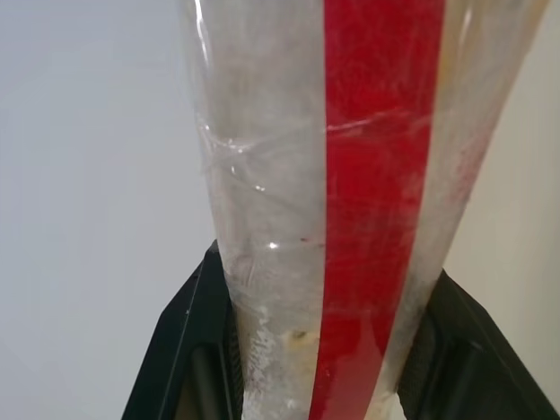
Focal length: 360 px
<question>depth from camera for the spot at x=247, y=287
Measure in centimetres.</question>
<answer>6.6 cm.</answer>
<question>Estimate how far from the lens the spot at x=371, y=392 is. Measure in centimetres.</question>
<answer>7.3 cm.</answer>
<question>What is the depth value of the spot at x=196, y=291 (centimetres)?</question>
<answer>6.9 cm.</answer>
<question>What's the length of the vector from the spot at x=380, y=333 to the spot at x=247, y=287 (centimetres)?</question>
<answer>2.6 cm.</answer>
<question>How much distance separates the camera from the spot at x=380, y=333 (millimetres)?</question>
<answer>66 mm.</answer>
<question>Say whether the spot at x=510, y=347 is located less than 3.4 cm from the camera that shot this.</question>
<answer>Nope.</answer>
